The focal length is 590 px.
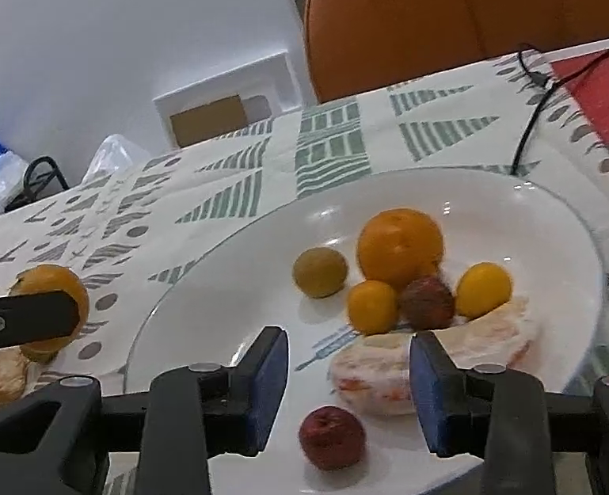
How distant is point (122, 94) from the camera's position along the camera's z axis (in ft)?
6.093

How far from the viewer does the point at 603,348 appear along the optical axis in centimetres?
21.4

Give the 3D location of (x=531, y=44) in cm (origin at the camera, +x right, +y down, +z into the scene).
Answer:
(31.7, -28.1, 74.9)

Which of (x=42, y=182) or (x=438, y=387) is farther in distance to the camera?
(x=42, y=182)

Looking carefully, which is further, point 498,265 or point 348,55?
point 348,55

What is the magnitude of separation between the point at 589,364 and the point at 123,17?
71.80 inches

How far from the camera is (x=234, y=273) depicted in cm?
31.5

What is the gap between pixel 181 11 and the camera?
1.697 m

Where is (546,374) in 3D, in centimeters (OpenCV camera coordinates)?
(8.0, 4.4, 18.5)

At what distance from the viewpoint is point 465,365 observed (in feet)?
0.690

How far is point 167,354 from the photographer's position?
0.272m

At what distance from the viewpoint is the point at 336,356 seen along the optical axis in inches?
9.78

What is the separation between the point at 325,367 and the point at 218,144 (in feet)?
1.205

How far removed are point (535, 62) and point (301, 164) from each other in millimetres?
228

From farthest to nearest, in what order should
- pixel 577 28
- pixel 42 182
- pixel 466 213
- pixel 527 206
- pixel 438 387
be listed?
1. pixel 42 182
2. pixel 577 28
3. pixel 466 213
4. pixel 527 206
5. pixel 438 387

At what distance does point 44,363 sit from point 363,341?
22.9 centimetres

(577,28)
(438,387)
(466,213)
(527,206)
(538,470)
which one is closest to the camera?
(538,470)

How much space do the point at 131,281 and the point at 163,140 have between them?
5.290ft

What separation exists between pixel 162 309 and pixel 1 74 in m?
1.954

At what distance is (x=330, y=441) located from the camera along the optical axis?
208 mm

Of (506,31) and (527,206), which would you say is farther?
(506,31)

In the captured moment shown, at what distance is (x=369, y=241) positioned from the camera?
279mm

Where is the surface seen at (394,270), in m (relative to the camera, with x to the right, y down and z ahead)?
(0.041, 0.011, 0.271)
